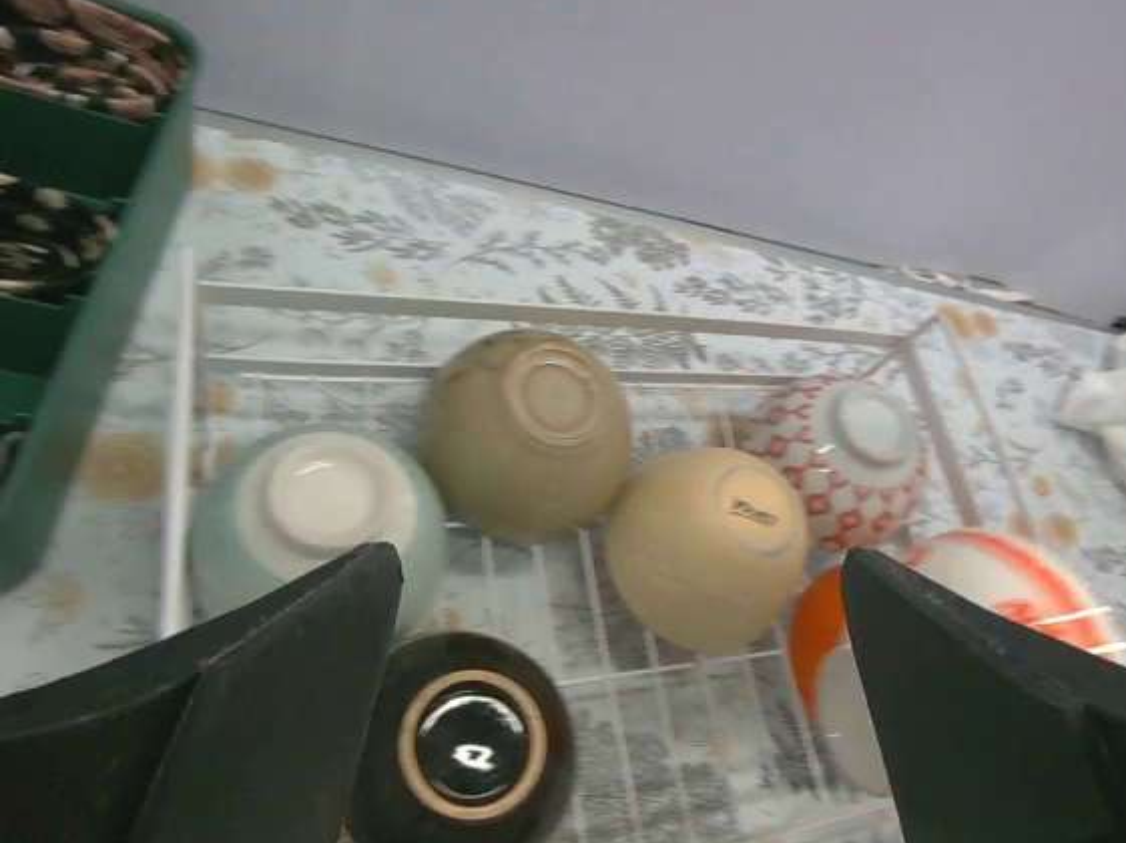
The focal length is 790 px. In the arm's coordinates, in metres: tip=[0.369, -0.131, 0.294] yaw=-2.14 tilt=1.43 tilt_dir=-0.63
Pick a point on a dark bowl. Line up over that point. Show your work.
Dark bowl: pixel (466, 775)
Going straight down, the gripper lands at: (442, 742)
Gap right in the picture ≈ 0.009 m
Gap up in the picture ≈ -0.011 m
Picture right, in the arm's axes = (cos(yaw), sin(yaw)) = (cos(-2.14), sin(-2.14)) = (-0.539, -0.842)
Picture up, in the arm's axes = (-sin(yaw), cos(yaw)) = (0.842, -0.539)
Move = gap right * picture right + gap up * picture up = 0.009 * (-0.539, -0.842) + (-0.011) * (0.842, -0.539) = (-0.014, -0.002) m
Target = tip + move = (0.369, -0.131) + (-0.014, -0.002) = (0.355, -0.133) m
Distance to move = sqrt((-0.014)^2 + (-0.002)^2) = 0.014 m
Lined up before the move (within 0.02 m)? 0.014 < 0.02, so yes
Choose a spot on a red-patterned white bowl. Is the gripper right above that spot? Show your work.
Red-patterned white bowl: pixel (839, 438)
Going straight down, the gripper lands at: (442, 742)
Gap right in the picture ≈ 0.196 m
Gap up in the picture ≈ 0.180 m
Picture right, in the arm's axes = (cos(yaw), sin(yaw)) = (cos(-2.14), sin(-2.14)) = (-0.539, -0.842)
Picture up, in the arm's axes = (-sin(yaw), cos(yaw)) = (0.842, -0.539)
Move = gap right * picture right + gap up * picture up = 0.196 * (-0.539, -0.842) + 0.180 * (0.842, -0.539) = (0.046, -0.262) m
Target = tip + move = (0.369, -0.131) + (0.046, -0.262) = (0.415, -0.393) m
Distance to move = sqrt(0.046^2 + (-0.262)^2) = 0.266 m
Lined up (within 0.02 m)? 0.266 >= 0.02, so no
